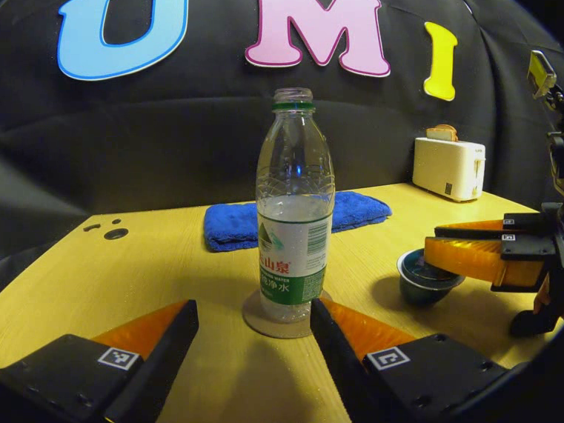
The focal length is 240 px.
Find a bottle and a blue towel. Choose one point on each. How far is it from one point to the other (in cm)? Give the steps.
Bottle: pixel (296, 169), depth ≈ 14.8 cm
Blue towel: pixel (230, 228), depth ≈ 37.5 cm
Offset in the image plane ≈ 10.1 cm
Depth offset = 37.5 − 14.8 = 22.7 cm
Total distance = √(offset in the image plane² + depth offset²) = √(10.1² + 22.7²) = 24.8 cm
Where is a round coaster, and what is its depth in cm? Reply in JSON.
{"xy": [296, 330], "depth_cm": 18.4}
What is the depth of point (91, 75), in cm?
32.4
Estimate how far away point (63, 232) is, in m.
0.470
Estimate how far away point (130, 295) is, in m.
0.242
